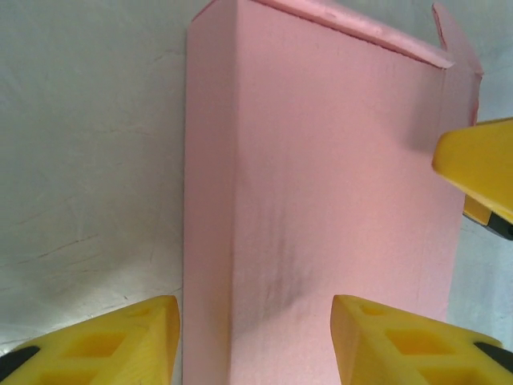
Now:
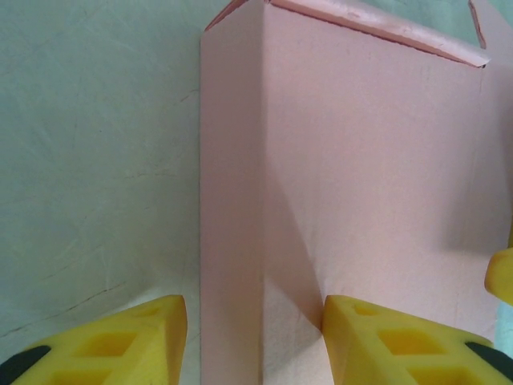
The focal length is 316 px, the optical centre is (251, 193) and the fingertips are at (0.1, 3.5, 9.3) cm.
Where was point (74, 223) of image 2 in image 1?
[45, 173]
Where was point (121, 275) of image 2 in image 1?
[93, 227]
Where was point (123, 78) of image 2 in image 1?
[94, 33]
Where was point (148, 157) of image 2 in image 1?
[121, 114]
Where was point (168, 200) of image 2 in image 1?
[142, 158]
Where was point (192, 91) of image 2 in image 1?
[166, 52]
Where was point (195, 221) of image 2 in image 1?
[169, 181]
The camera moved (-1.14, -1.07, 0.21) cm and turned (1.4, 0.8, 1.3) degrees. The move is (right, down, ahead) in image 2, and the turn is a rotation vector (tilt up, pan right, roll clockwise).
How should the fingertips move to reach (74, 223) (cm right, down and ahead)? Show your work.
In image 1: (45, 173)
Lens distortion: small
Corrected for the turn = (45, 173) rotated by (-1.4, -0.8, -1.3) degrees = (39, 185)
Shift in y = 185 − 223 = -38 px
Pixels from centre = 185 − 193 = -8 px
Depth = (focal length × move down − pixels from centre × move ahead) / shift = (316 × (-1.07) − (-8) × 0.21) / (-38) = (-338.12 − (-1.68)) / (-38) = -336.44 / (-38) = 8.9 cm
Right of the camera = (x − centre x) × depth / focal length = (74 − 251) × 8.9 / 316 = -5.0 cm
Down from the camera = (y − centre y) × depth / focal length = (223 − 193) × 8.9 / 316 = 0.8 cm
Offset = (right, down, depth) − fingertips = (-5.0, 0.8, 8.9) − (0.1, 3.5, 9.3) = (-5.1, -2.7, -0.4) cm
Would the fingertips close on that exact spot? no
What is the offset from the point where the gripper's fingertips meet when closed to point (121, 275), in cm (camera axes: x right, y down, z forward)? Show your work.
In image 1: (93, 227)
Lens distortion: small
Corrected for the turn = (93, 227) rotated by (-1.4, -0.8, -1.3) degrees = (88, 239)
Shift in y = 239 − 275 = -36 px
Pixels from centre = 239 − 193 = 46 px
Depth = (focal length × move down − pixels from centre × move ahead) / shift = (316 × (-1.07) − 46 × 0.21) / (-36) = (-338.12 − 9.66) / (-36) = -347.78 / (-36) = 9.7 cm
Right of the camera = (x − centre x) × depth / focal length = (121 − 251) × 9.7 / 316 = -4.0 cm
Down from the camera = (y − centre y) × depth / focal length = (275 − 193) × 9.7 / 316 = 2.5 cm
Offset = (right, down, depth) − fingertips = (-4.0, 2.5, 9.7) − (0.1, 3.5, 9.3) = (-4.1, -1.0, 0.4) cm
Would the fingertips close on that exact spot? maybe
